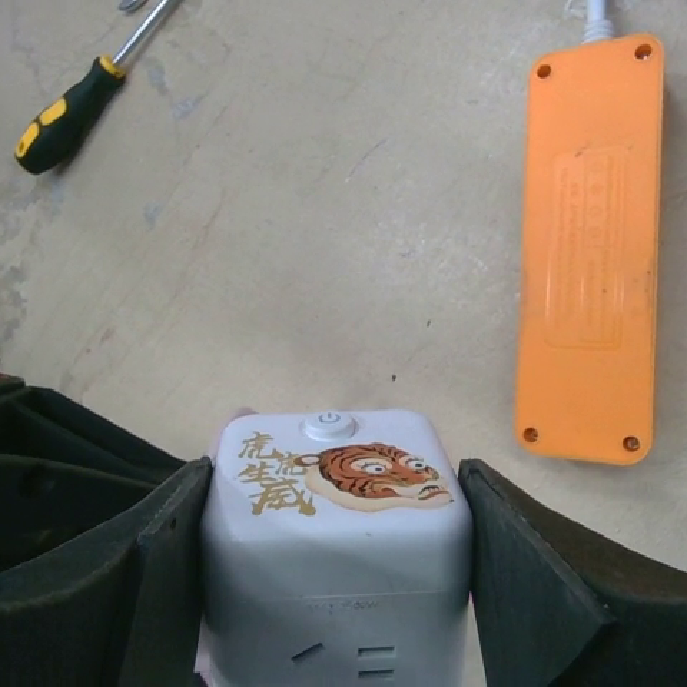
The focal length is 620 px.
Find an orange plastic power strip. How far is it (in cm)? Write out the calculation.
Location: (593, 172)
Endpoints: (583, 460), (596, 44)
Size in the image = sqrt((596 - 583)^2 + (460 - 44)^2) = 416 px
Real size: about 15.8 cm
Depth = focal length * real size / size in the image = 620 * 15.8 / 416 = 23.5 cm
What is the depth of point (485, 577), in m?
0.11
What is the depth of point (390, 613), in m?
0.13
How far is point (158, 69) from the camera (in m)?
0.41
